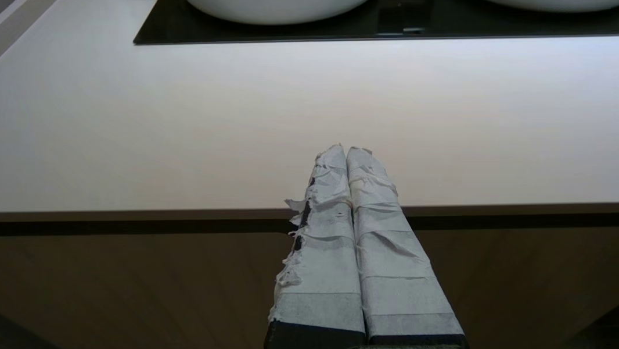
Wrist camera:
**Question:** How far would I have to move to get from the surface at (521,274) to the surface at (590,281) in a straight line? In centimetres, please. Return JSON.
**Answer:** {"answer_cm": 8.9}

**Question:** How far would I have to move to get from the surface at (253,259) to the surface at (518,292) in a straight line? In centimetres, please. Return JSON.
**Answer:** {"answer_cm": 32.0}

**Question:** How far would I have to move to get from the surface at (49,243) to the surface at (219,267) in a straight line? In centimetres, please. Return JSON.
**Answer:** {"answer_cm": 16.2}

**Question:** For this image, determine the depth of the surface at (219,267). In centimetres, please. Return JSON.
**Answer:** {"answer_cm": 37.4}

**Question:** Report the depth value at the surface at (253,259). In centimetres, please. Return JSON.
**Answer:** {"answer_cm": 35.7}

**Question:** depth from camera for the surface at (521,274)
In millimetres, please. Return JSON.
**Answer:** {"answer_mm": 409}

